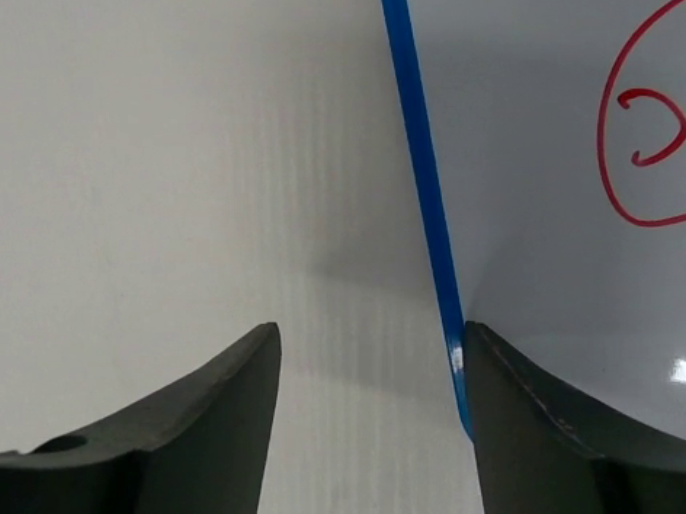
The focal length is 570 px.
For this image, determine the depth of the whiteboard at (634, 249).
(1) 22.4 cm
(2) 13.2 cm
2
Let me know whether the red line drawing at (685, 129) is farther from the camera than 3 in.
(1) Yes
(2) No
1
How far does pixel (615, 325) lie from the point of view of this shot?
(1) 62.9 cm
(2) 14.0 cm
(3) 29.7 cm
2
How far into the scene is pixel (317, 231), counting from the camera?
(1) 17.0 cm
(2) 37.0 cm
1
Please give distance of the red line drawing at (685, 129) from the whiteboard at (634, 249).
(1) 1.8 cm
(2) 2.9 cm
2
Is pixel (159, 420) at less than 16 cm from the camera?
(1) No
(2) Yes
2
